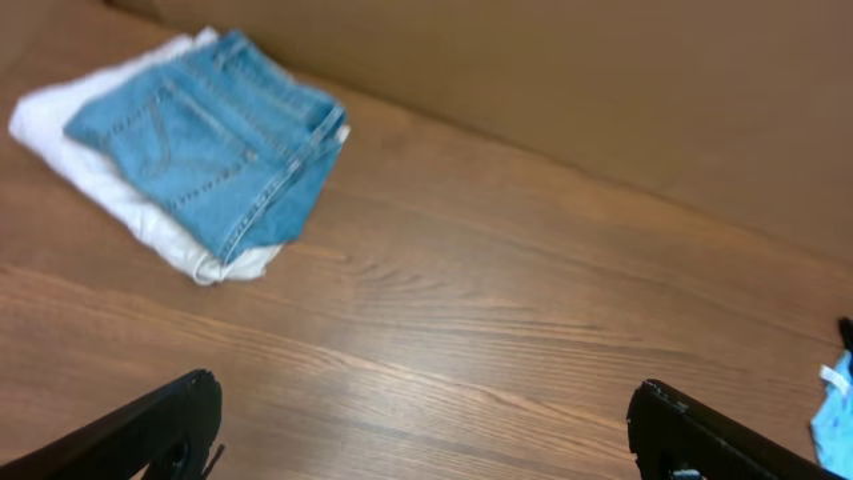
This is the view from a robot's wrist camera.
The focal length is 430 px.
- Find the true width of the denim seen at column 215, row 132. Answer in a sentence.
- The real-world width of the denim seen at column 215, row 132 is close to 9.5 in.
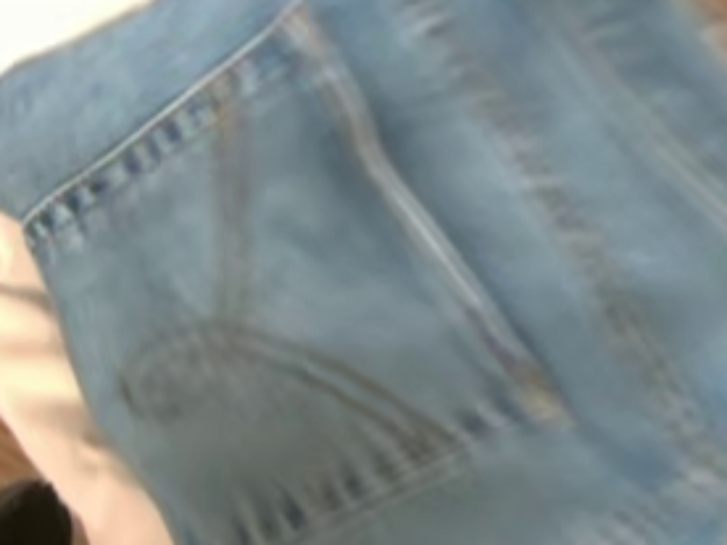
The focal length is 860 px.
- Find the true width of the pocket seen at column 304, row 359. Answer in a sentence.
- The real-world width of the pocket seen at column 304, row 359 is close to 4.2 in.
